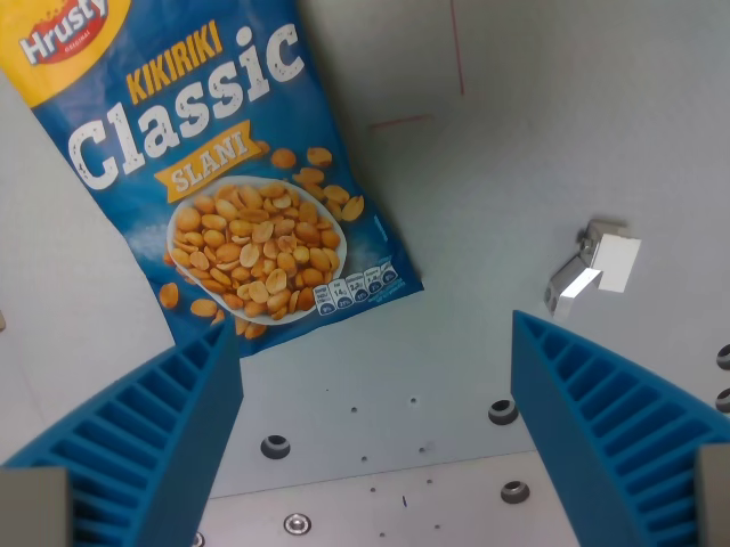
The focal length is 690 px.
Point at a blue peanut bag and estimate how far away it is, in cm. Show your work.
Position in the image: (217, 171)
Opposite edges: (94, 198), (324, 95)
Apparent span = sqrt((324 - 94)^2 + (198 - 95)^2) = 252 px
True span ≈ 10.4 cm
Distance = focal length * true span / apparent span = 690 * 10.4 / 252 = 28.5 cm
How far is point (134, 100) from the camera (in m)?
0.27
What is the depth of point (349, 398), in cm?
34.1
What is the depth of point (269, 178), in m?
0.28
